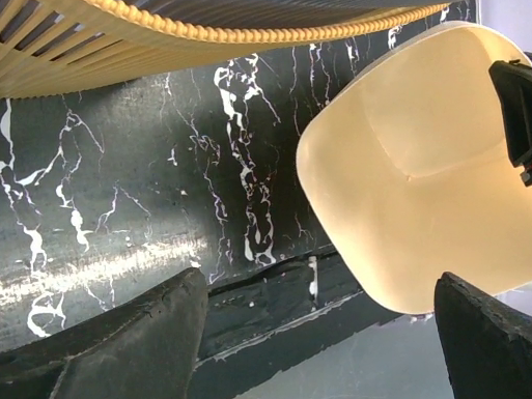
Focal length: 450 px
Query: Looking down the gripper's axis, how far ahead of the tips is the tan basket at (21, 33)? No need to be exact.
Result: About 2 in.
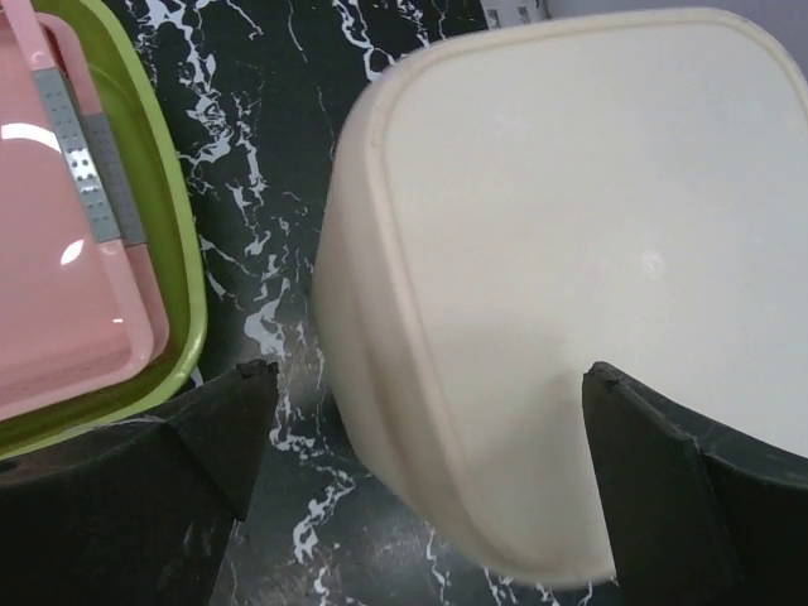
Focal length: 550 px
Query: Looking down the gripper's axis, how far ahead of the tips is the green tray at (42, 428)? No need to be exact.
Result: About 2 in.
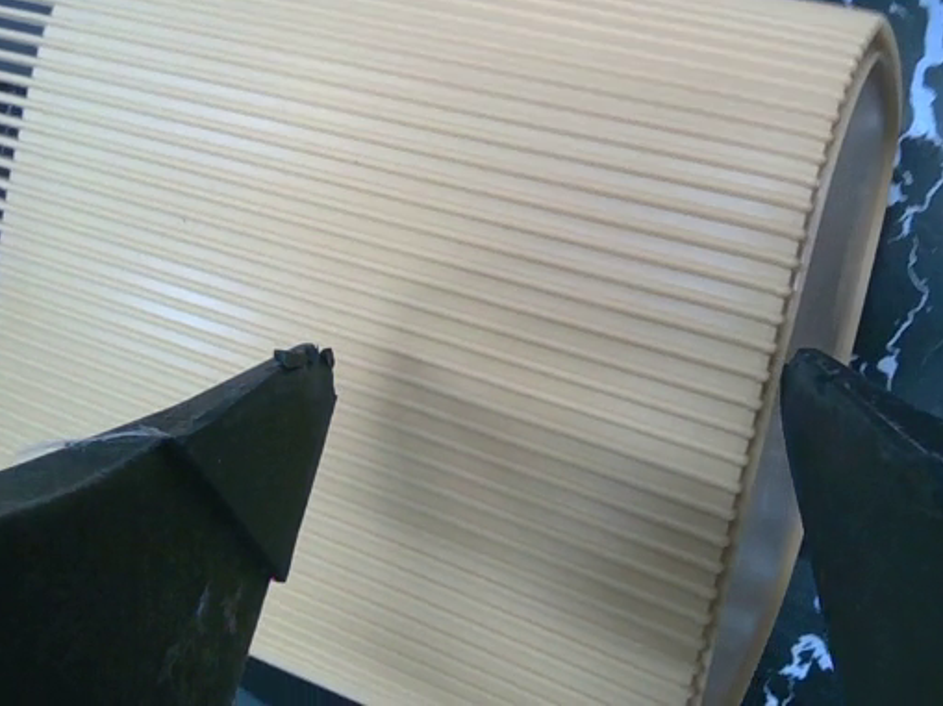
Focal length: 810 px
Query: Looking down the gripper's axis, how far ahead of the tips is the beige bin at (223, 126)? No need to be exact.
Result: About 2 in.
